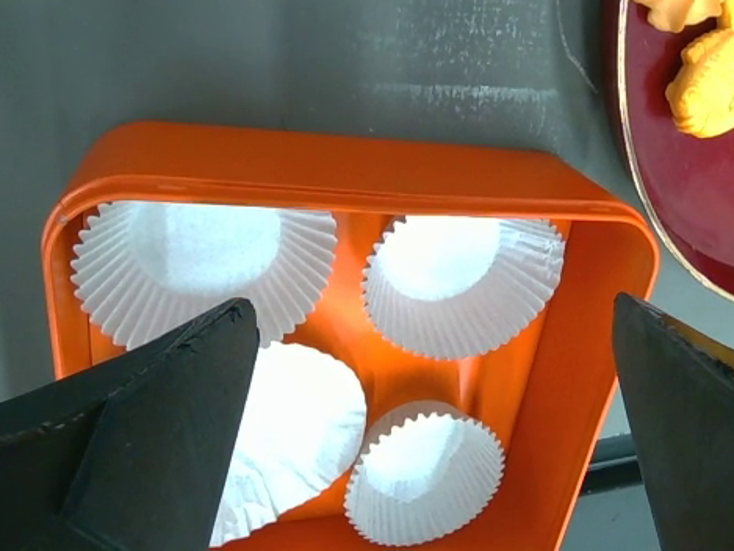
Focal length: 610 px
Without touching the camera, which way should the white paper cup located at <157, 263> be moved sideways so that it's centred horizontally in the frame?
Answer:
right
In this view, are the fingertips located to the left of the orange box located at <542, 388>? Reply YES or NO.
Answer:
YES.
